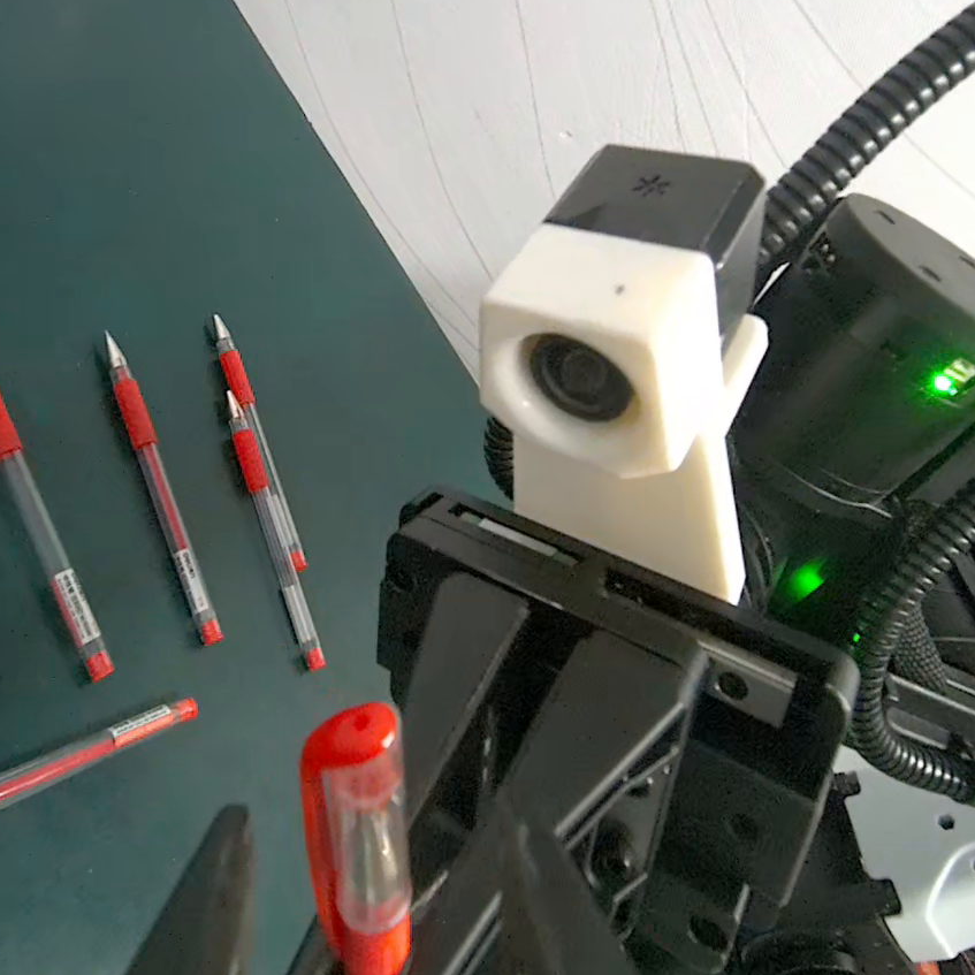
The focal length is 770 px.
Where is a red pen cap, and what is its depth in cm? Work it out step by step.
Pixel: (352, 755)
Edges: (311, 867), (406, 859)
Size in the image = √((406 - 311)² + (867 - 859)²) = 95 px
Actual size ≈ 1.1 cm
Distance = focal length × actual size / size in the image = 770 × 1.1 / 95 = 8.9 cm
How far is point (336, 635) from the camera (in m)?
0.378
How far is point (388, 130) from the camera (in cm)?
66.9
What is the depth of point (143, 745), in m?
0.277
